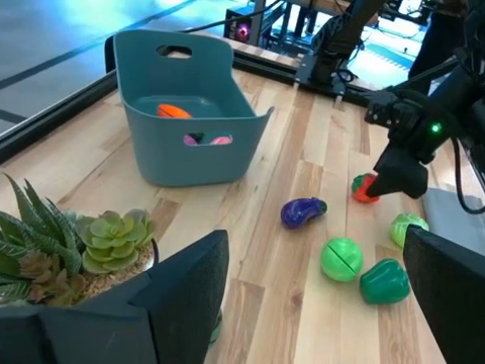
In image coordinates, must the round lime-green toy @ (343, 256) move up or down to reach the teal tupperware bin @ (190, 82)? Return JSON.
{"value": "up"}
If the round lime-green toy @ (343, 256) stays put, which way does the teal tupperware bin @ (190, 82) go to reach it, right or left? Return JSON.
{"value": "right"}
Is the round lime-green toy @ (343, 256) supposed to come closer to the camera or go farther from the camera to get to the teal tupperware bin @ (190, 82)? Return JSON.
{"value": "farther"}
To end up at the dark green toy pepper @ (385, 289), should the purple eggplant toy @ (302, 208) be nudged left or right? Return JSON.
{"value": "right"}
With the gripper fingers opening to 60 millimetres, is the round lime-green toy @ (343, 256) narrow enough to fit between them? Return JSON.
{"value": true}
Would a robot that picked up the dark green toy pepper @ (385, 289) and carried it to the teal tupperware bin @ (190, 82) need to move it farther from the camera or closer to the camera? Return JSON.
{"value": "farther"}
